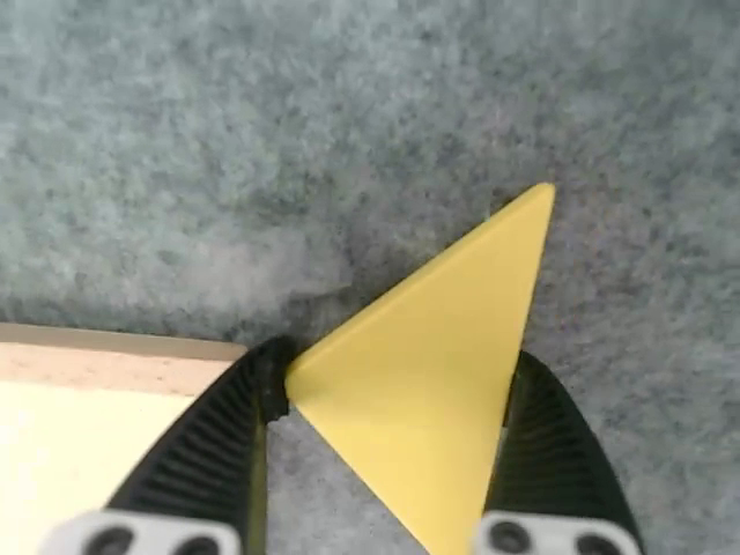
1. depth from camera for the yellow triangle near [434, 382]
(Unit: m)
The yellow triangle near [434, 382] sits about 0.113 meters away.
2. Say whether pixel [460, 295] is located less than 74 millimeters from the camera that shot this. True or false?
False.
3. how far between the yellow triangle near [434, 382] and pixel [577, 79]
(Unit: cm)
Somewhere around 6.6 centimeters.
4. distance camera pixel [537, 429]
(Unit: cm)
9.7 centimeters from the camera.
